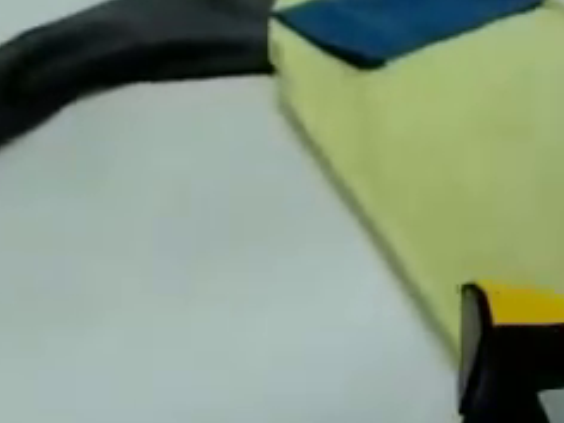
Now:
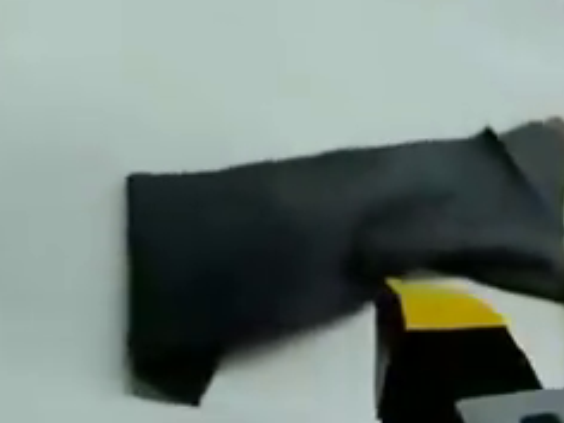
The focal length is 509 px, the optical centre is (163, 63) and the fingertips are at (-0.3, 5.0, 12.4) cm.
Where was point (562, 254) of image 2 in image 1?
[262, 35]
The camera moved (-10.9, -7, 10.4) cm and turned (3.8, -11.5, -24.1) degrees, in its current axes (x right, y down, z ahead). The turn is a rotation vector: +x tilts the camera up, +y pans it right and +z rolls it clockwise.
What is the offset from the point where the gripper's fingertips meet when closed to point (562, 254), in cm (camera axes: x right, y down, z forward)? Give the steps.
Match in image 1: (262, 35)
Lens distortion: too large to triangulate
Depth ≈ 21.9 cm
Right of the camera ≈ 24.0 cm
Down from the camera ≈ 11.5 cm
Offset = (right, down, depth) − fingertips = (24.0, 11.5, 21.9) − (-0.3, 5.0, 12.4) = (24.3, 6.5, 9.5) cm
Is that point where the fingertips would close? no
